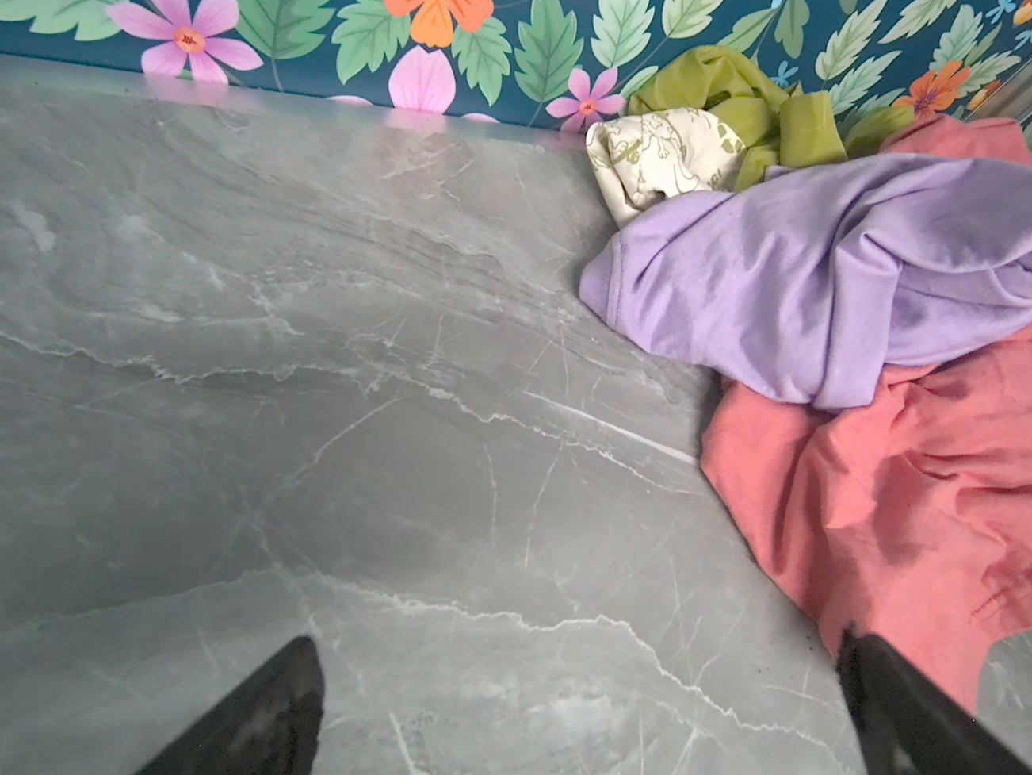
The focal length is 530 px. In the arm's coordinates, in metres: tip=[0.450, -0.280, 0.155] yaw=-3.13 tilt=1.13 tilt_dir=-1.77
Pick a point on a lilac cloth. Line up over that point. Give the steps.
Lilac cloth: pixel (835, 273)
Spot straight below the gripper: (437, 725)
Gap right in the image: about 0.168 m
Gap up in the image: about 0.193 m
Image right, in the arm's axes = (cos(yaw), sin(yaw)) = (cos(-3.13), sin(-3.13)) = (-1.000, -0.012)
Image up, in the arm's axes = (-sin(yaw), cos(yaw)) = (0.012, -1.000)
Move = gap right * image right + gap up * image up = 0.168 * (-1.000, -0.012) + 0.193 * (0.012, -1.000) = (-0.166, -0.195) m
New position = tip + move = (0.450, -0.280) + (-0.166, -0.195) = (0.284, -0.475) m
Distance to move = sqrt((-0.166)^2 + (-0.195)^2) = 0.256 m
Already lined up (within 0.02 m)? 0.256 >= 0.02, so no
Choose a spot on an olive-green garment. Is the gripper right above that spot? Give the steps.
Olive-green garment: pixel (782, 124)
Spot straight below the gripper: (437, 725)
Gap right in the image: about 0.177 m
Gap up in the image: about 0.341 m
Image right, in the arm's axes = (cos(yaw), sin(yaw)) = (cos(-3.13), sin(-3.13)) = (-1.000, -0.012)
Image up, in the arm's axes = (-sin(yaw), cos(yaw)) = (0.012, -1.000)
Move = gap right * image right + gap up * image up = 0.177 * (-1.000, -0.012) + 0.341 * (0.012, -1.000) = (-0.173, -0.343) m
New position = tip + move = (0.450, -0.280) + (-0.173, -0.343) = (0.277, -0.623) m
Distance to move = sqrt((-0.173)^2 + (-0.343)^2) = 0.384 m
Lined up (within 0.02 m)? 0.384 >= 0.02, so no
